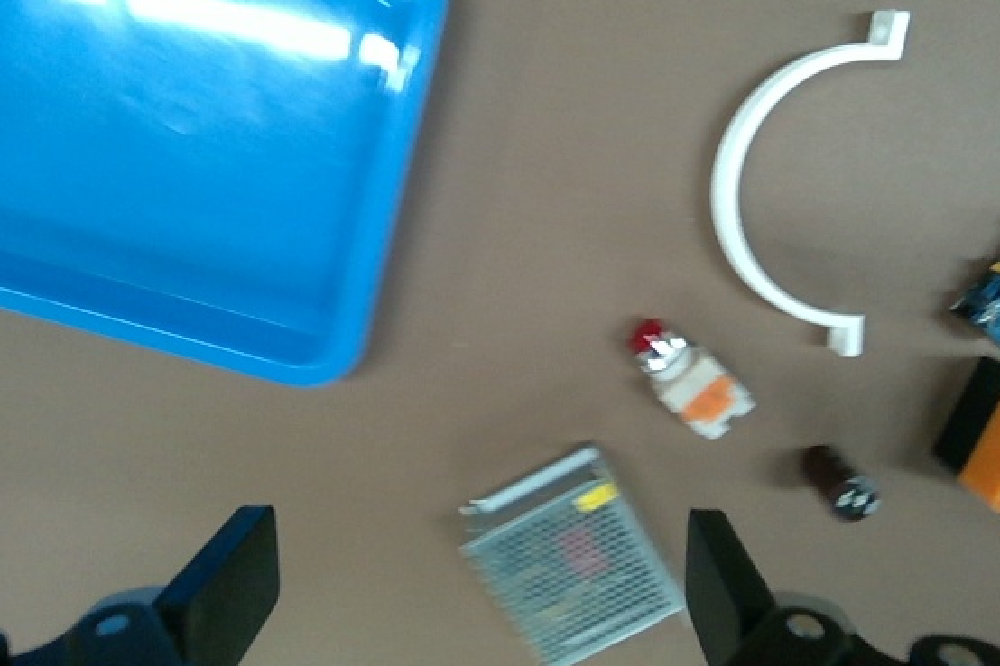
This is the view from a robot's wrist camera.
| the perforated metal box width across (millimeters) | 103 |
